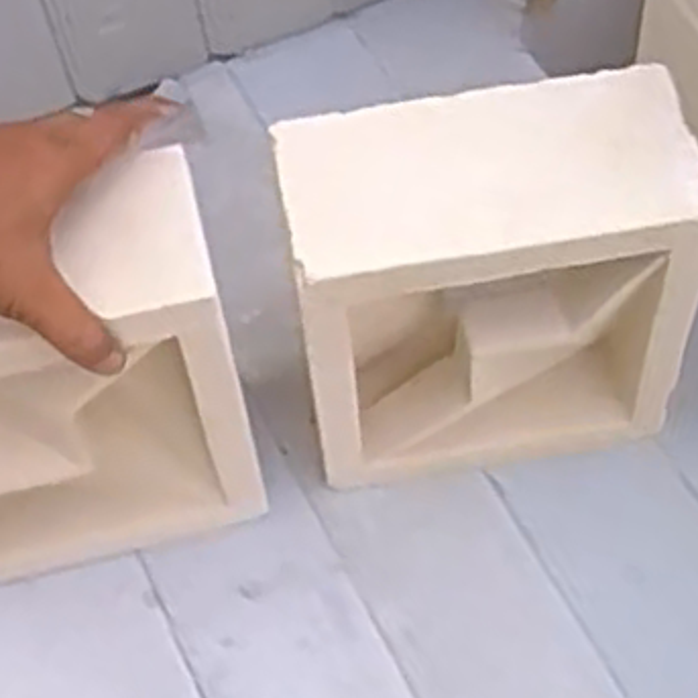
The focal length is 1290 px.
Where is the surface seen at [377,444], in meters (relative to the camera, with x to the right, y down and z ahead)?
(0.016, 0.053, 0.714)

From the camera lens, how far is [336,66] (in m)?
0.927

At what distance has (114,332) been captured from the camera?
0.569 m

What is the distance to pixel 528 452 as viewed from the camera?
2.395ft

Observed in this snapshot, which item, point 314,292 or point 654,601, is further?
point 654,601

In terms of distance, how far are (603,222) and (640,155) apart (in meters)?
0.039

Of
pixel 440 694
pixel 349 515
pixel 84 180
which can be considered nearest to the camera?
pixel 84 180

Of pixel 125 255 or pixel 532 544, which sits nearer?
pixel 125 255

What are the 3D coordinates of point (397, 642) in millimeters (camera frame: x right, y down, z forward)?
(26, 154, 672)

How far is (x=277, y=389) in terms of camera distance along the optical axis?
2.631 feet

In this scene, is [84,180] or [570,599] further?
[570,599]

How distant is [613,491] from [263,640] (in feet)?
0.693

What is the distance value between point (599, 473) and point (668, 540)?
5.6 centimetres

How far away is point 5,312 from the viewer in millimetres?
535

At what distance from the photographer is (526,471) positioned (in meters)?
0.728

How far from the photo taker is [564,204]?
584 millimetres

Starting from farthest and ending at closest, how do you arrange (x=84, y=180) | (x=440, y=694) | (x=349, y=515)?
(x=349, y=515) → (x=440, y=694) → (x=84, y=180)

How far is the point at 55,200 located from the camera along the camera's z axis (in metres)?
0.543

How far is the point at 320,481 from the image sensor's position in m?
0.736

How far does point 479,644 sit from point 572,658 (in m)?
0.049

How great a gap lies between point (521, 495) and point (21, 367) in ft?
0.963

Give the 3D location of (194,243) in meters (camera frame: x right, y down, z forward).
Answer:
(-0.069, -0.047, 0.580)

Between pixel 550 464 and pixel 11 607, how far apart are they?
30.9 centimetres
